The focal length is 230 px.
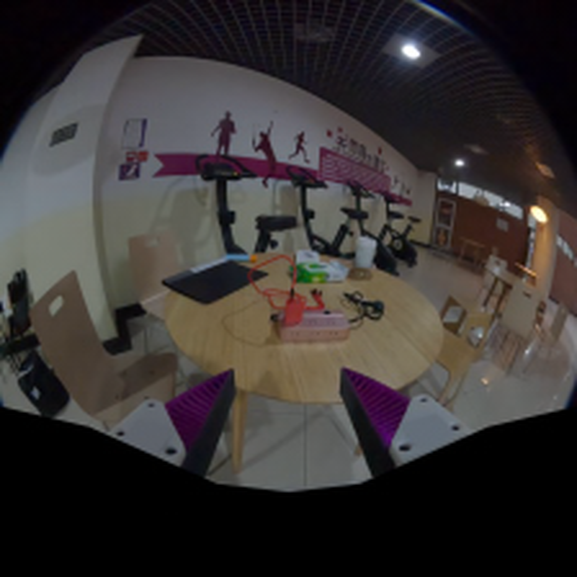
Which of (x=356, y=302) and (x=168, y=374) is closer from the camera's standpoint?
(x=356, y=302)

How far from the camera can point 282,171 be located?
248.8 cm

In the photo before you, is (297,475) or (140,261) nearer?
(297,475)

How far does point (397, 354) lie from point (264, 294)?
410mm

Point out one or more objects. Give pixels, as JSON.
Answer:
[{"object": "small clutter", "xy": [320, 305]}]

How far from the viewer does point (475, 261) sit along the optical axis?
5.281 meters

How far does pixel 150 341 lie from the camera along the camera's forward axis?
1487 millimetres

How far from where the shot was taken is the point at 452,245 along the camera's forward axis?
5.840 meters

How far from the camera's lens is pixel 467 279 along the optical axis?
3.904 m

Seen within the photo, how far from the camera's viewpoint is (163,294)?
136.0cm

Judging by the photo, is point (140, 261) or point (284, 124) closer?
point (140, 261)

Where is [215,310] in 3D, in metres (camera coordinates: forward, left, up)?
(0.564, 0.192, -0.059)

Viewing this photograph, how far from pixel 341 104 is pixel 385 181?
2323 millimetres

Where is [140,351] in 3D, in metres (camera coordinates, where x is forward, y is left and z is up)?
(1.362, 1.108, -0.477)

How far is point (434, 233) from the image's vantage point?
6190 millimetres

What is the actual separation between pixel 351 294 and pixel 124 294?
2.039 metres

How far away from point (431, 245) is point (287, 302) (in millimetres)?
7682

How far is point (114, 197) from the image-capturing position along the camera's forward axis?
4.428 ft
